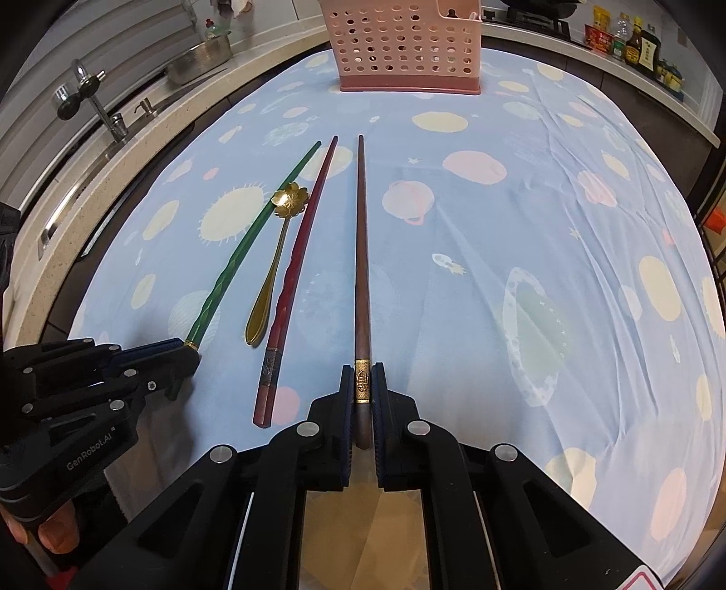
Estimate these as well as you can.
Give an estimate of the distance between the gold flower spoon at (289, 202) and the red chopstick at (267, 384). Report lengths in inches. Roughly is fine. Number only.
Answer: 5
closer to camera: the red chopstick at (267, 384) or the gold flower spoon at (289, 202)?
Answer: red chopstick
